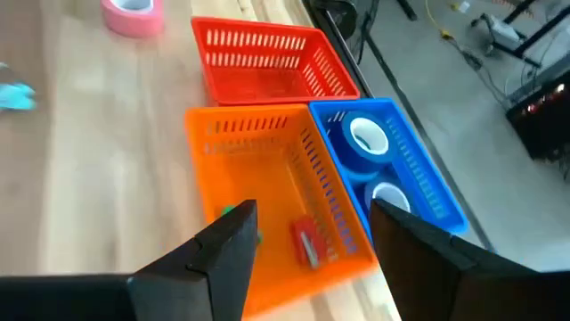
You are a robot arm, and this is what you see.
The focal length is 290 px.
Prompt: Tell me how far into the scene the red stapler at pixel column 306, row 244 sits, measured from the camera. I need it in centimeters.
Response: 24.0 centimeters

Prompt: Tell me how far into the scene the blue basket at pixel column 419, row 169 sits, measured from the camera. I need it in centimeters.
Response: 29.6 centimeters

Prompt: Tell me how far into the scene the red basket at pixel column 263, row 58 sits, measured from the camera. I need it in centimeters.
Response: 34.6 centimeters

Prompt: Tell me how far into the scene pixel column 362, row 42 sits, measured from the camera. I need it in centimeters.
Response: 207.2 centimeters

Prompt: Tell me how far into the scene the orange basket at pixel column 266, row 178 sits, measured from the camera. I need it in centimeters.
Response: 27.8 centimeters

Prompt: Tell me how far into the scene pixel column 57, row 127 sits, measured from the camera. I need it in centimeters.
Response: 23.7 centimeters

